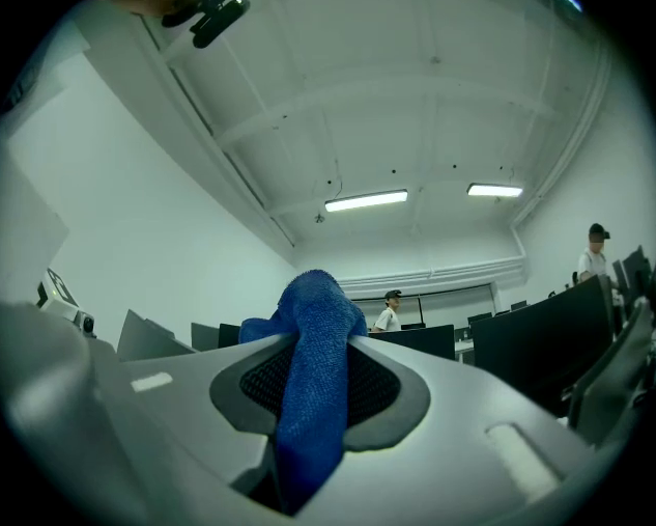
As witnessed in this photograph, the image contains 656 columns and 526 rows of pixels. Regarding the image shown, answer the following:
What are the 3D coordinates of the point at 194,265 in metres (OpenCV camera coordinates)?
(-1.311, 0.029, 1.264)

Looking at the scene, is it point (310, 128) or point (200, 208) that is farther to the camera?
point (310, 128)

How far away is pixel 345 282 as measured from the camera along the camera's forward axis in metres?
2.932

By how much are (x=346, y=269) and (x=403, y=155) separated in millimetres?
2307

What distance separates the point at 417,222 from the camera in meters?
2.995

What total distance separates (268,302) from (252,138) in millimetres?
2516

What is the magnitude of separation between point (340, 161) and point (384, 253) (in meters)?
1.944

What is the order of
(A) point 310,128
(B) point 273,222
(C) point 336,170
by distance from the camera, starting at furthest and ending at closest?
1. (B) point 273,222
2. (C) point 336,170
3. (A) point 310,128

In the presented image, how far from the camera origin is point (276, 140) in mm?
1827

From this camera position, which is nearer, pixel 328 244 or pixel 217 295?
pixel 217 295

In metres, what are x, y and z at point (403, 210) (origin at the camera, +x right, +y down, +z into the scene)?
(1.486, -1.032, 2.803)

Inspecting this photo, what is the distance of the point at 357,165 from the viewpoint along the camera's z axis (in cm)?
217.7

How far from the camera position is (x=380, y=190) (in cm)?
254.3

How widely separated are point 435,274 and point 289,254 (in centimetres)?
315.2

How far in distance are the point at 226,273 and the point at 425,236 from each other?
3558 millimetres

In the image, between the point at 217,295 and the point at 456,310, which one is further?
the point at 456,310

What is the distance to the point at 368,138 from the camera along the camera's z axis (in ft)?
5.843

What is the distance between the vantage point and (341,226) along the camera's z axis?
3359 mm

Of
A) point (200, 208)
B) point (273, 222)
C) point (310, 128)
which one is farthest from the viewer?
point (273, 222)

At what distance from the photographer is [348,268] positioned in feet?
10.598

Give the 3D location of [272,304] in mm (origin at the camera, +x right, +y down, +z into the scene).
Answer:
(-922, 688, 2466)

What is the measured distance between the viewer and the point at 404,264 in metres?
2.898

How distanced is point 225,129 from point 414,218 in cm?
354.8
